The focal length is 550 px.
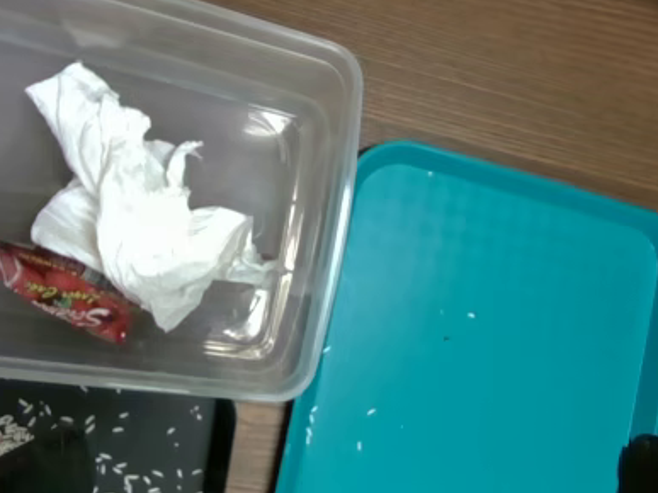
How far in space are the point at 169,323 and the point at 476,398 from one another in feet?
0.760

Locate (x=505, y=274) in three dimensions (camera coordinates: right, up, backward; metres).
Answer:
(0.135, -0.021, -0.415)

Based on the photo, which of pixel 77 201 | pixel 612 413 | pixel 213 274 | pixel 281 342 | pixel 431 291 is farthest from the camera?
pixel 612 413

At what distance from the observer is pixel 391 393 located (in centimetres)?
39.2

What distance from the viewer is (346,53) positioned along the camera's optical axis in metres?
0.285

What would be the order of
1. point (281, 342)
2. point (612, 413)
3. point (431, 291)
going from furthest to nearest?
1. point (612, 413)
2. point (431, 291)
3. point (281, 342)

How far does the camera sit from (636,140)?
451mm

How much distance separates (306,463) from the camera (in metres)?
0.378

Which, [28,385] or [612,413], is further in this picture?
[612,413]

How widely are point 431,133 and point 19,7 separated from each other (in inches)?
10.63

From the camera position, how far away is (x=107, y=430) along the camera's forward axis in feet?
1.149

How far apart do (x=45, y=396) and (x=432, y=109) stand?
32.3cm

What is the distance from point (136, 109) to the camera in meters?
0.329

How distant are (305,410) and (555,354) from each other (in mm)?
201

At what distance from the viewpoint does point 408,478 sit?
0.393 meters

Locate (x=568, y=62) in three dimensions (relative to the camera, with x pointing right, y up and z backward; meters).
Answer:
(0.194, 0.149, -0.438)

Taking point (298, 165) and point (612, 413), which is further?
point (612, 413)

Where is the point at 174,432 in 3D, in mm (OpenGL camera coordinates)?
(-99, -121, -359)

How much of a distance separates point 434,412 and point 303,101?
0.787 ft

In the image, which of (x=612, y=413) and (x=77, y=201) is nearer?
(x=77, y=201)

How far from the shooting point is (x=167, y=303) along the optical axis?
31.7cm

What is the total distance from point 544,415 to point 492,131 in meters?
0.225

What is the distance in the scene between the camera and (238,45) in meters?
0.301
